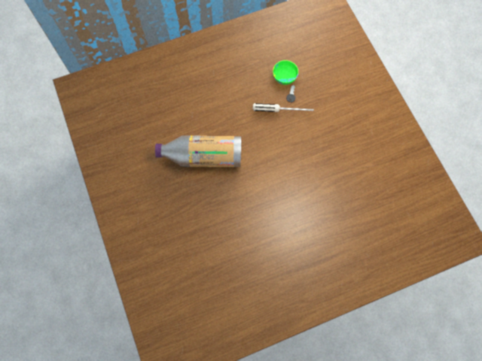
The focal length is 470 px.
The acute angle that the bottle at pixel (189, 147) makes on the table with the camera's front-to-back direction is 90°.
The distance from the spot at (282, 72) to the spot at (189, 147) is 31 cm.
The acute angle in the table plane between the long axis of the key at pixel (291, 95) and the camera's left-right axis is 68°.
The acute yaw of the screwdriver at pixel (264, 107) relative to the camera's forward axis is 87°.
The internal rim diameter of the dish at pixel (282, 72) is 6 cm.
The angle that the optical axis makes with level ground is 71°.
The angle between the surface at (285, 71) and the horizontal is 0°.
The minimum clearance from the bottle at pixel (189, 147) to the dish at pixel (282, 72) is 18 cm.
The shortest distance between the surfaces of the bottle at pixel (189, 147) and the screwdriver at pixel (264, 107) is 9 cm.
